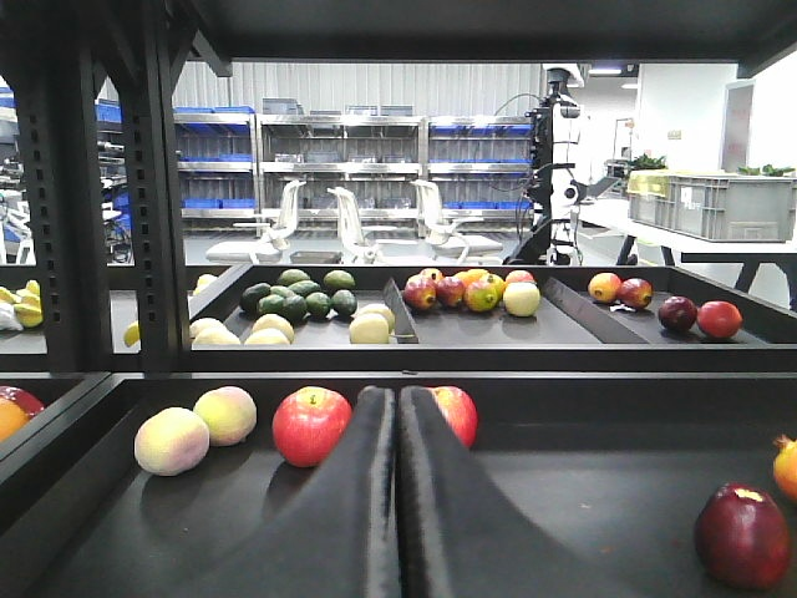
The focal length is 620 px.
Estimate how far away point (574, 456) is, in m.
0.772
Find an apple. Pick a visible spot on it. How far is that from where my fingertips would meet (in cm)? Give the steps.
Where the fingertips would meet: pixel (395, 434), depth: about 12.0 cm
Apple: pixel (311, 417), depth: about 71.8 cm
Forward = object depth - fingertip depth = 71.8 - 12.0 = 59.8 cm
Right of the fingertips: about -9.6 cm
Down from the fingertips: about 13.0 cm
Total distance = sqrt(forward^2 + right^2 + down^2) = sqrt(59.8^2 + (-9.6)^2 + 13.0^2) = 61.9 cm
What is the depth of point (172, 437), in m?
0.697
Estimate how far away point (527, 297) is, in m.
1.375
